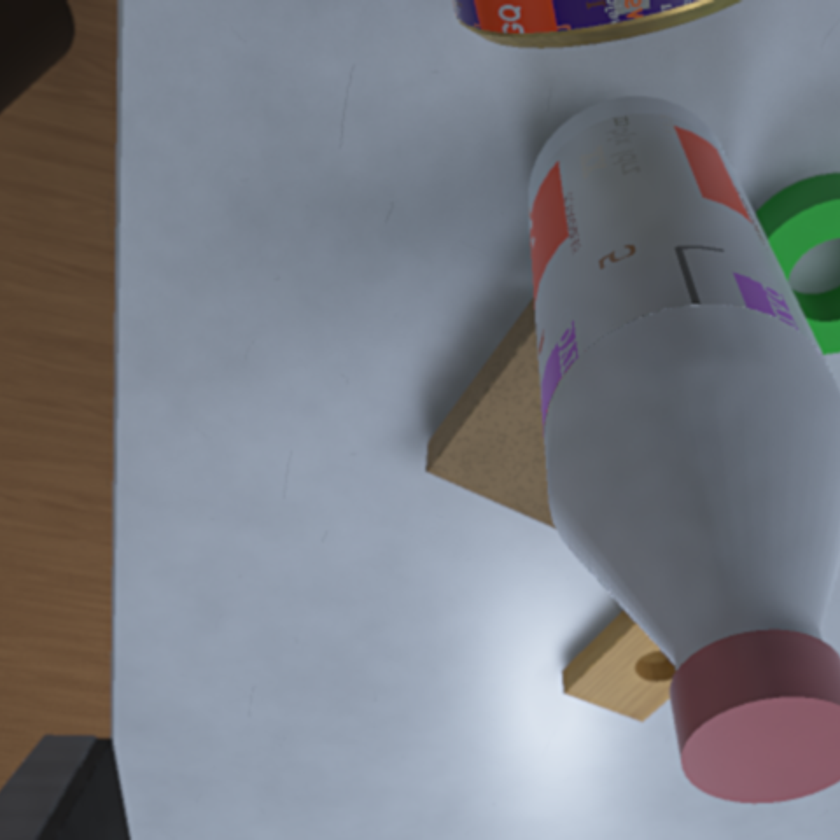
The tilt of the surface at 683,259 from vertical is 0°.
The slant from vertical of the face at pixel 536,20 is 59°.
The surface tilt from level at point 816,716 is 0°.
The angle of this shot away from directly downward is 38°.
